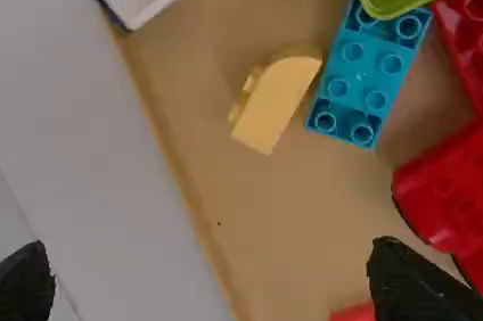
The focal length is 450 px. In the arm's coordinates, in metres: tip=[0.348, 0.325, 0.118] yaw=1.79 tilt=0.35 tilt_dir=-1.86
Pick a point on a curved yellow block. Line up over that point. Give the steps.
Curved yellow block: at (276, 87)
Where the gripper would land: (286, 115)
Error right in the image ≈ -0.004 m
Error up in the image ≈ 0.013 m
Image right, in the arm's axes = (cos(yaw), sin(yaw)) = (cos(1.79), sin(1.79)) = (-0.217, 0.976)
Image up, in the arm's axes = (-sin(yaw), cos(yaw)) = (-0.976, -0.217)
Move = error right × image right + error up × image up = -0.004 × (-0.217, 0.976) + 0.013 × (-0.976, -0.217) = (-0.012, -0.007) m
Target = tip + move = (0.348, 0.325) + (-0.012, -0.007) = (0.336, 0.318) m
Distance to move = √((-0.012)² + (-0.007)²) = 0.014 m
Lined up before moving (within 0.02 m)? 0.014 < 0.02, so yes
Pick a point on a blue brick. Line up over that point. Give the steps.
Blue brick: at (373, 52)
Where the gripper would land: (286, 115)
Error right in the image ≈ 0.034 m
Error up in the image ≈ 0.027 m
Image right, in the arm's axes = (cos(yaw), sin(yaw)) = (cos(1.79), sin(1.79)) = (-0.217, 0.976)
Image up, in the arm's axes = (-sin(yaw), cos(yaw)) = (-0.976, -0.217)
Move = error right × image right + error up × image up = 0.034 × (-0.217, 0.976) + 0.027 × (-0.976, -0.217) = (-0.034, 0.027) m
Target = tip + move = (0.348, 0.325) + (-0.034, 0.027) = (0.314, 0.352) m
Distance to move = √((-0.034)² + 0.027²) = 0.043 m
Lined up before moving (within 0.02 m)? 0.043 ≥ 0.02, so no
